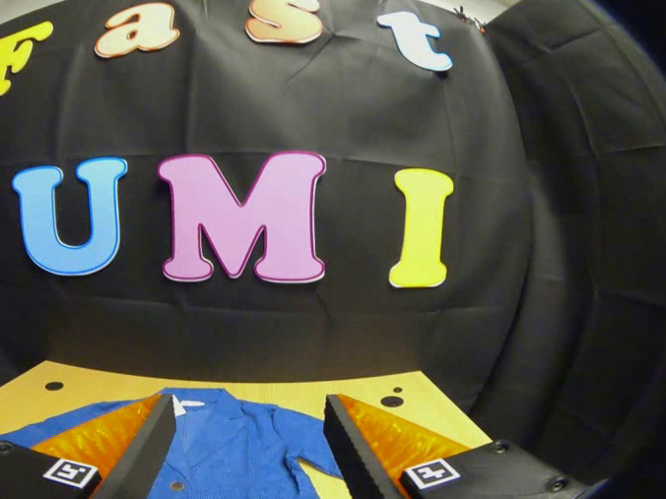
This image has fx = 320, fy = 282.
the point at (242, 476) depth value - 34.9 cm
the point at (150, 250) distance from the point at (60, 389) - 47.6 cm
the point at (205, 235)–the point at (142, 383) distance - 46.6 cm
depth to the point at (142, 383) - 61.7 cm
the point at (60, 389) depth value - 47.0 cm
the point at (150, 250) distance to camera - 59.7 cm
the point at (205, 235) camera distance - 62.4 cm
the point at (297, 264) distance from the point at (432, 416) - 50.6 cm
